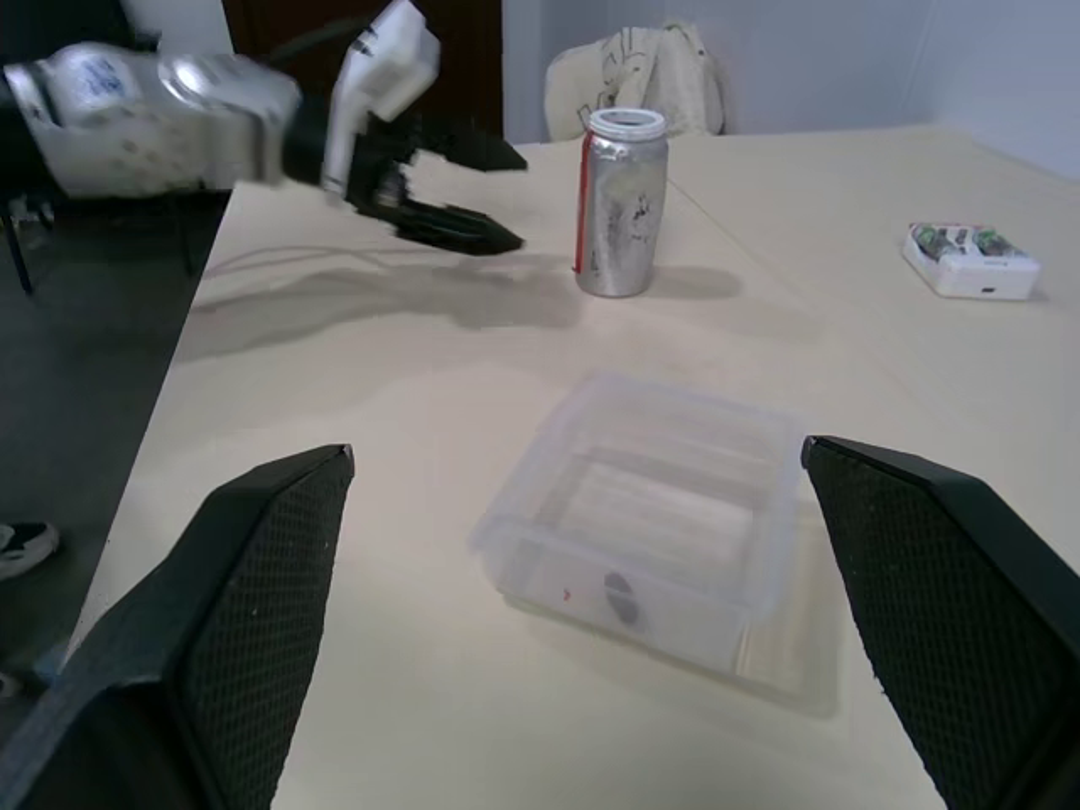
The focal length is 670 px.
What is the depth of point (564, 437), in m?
0.31
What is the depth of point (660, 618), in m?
0.24
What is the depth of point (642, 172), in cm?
39.1
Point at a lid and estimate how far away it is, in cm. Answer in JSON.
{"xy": [620, 122], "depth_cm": 39.3}
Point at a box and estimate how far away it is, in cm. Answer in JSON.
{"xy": [638, 522], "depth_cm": 27.3}
